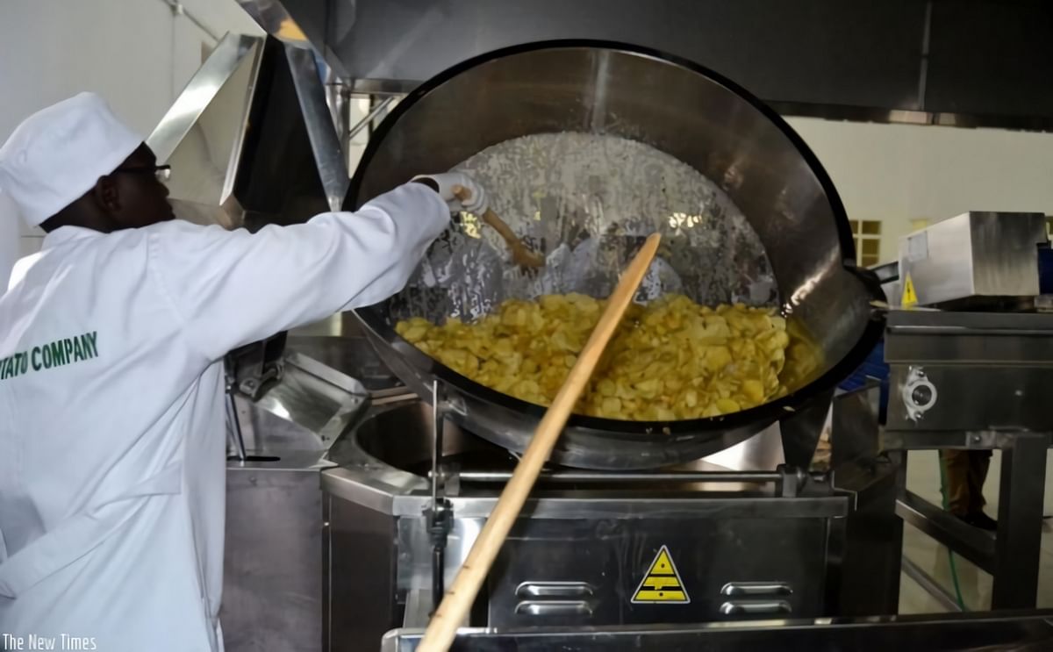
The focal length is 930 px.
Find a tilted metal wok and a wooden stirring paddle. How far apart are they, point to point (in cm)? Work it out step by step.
Tilted metal wok: pixel (662, 125), depth: about 199.1 cm
Wooden stirring paddle: pixel (507, 236), depth: about 193.5 cm
Offset in the image plane: about 40.8 cm
Depth offset = 199.1 - 193.5 = 5.6 cm
Distance = sqrt(offset in the image plane^2 + depth offset^2) = sqrt(40.8^2 + 5.6^2) = 41.2 cm
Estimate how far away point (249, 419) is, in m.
1.82
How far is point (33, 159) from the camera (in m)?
1.45
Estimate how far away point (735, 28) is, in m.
2.26
